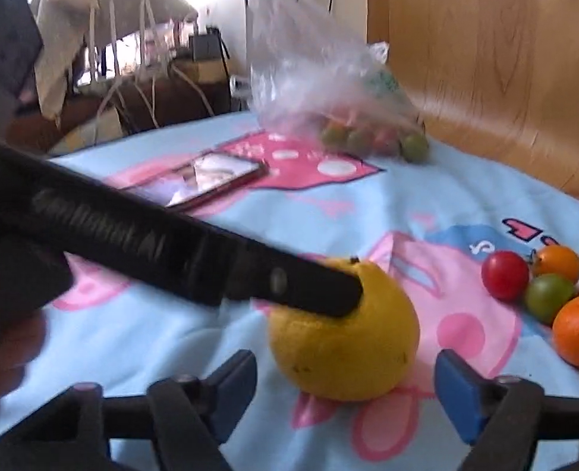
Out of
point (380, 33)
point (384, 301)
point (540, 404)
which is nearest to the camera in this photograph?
point (540, 404)

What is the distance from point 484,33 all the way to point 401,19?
16.0cm

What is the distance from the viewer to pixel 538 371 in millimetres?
188

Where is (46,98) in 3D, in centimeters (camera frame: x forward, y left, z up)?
(65.6, 42.3, 23.6)

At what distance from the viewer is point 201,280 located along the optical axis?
11.1cm

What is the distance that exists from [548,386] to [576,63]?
1.259 feet

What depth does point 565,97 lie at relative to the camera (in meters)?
0.415

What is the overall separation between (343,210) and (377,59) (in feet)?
0.759

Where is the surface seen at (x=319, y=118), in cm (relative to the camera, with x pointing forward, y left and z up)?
(46.8, -3.1, 12.7)

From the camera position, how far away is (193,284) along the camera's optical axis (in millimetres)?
110

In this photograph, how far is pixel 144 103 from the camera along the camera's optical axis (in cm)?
74.3

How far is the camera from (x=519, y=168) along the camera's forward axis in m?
0.458

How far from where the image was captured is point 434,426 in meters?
0.169

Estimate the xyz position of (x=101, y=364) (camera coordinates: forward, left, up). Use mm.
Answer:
(214, 101, -66)

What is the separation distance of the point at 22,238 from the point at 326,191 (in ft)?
0.998

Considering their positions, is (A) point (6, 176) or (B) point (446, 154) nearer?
(A) point (6, 176)

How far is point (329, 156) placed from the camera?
46.5 cm

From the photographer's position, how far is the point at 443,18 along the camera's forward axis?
536 millimetres

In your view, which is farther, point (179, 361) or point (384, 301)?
point (179, 361)

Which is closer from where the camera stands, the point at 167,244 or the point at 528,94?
the point at 167,244

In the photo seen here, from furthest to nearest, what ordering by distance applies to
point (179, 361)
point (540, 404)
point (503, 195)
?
1. point (503, 195)
2. point (179, 361)
3. point (540, 404)

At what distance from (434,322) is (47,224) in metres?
0.198

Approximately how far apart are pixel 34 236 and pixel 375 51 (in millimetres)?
499
